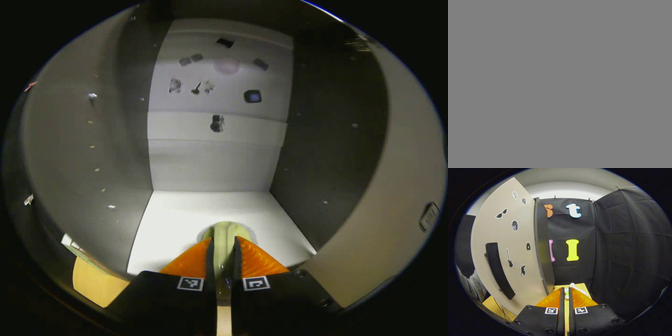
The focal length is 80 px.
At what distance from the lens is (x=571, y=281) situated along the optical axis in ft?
3.374

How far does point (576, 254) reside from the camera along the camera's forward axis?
3.147 feet

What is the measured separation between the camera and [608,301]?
25.20 inches

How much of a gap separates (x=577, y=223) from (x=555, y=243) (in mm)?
410

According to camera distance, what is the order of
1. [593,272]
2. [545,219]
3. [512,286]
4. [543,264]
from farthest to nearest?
[593,272] → [545,219] → [543,264] → [512,286]

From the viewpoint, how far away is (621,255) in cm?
55.8

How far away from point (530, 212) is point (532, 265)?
0.994 feet

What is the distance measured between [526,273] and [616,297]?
0.998m

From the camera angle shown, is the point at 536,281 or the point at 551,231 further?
the point at 551,231

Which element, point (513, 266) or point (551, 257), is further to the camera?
point (551, 257)

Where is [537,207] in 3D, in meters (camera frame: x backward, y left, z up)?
(-0.367, 0.144, 0.308)

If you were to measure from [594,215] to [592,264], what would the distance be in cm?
82.1

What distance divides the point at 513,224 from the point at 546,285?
0.417 metres

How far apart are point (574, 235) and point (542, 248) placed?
0.569 metres

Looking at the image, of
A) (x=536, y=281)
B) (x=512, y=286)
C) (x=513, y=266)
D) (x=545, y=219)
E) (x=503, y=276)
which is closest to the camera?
(x=503, y=276)

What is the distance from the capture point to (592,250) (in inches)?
37.97

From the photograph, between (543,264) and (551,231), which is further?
(551,231)

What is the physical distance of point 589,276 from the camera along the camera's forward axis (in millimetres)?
1041

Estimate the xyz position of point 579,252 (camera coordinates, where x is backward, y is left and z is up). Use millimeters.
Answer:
(-956, -258, -1)

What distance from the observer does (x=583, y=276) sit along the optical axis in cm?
103.3

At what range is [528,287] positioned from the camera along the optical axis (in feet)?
0.805

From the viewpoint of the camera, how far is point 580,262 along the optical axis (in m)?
0.984

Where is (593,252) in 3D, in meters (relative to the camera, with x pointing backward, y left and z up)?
(-0.971, -0.469, -0.007)
